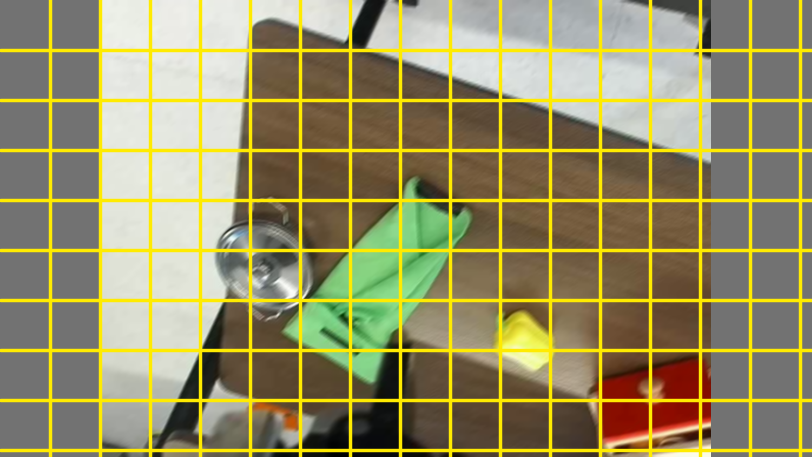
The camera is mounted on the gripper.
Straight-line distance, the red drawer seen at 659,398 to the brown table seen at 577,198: 225 millimeters.
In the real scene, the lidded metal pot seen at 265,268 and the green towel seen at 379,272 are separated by 113 millimeters, point to point.
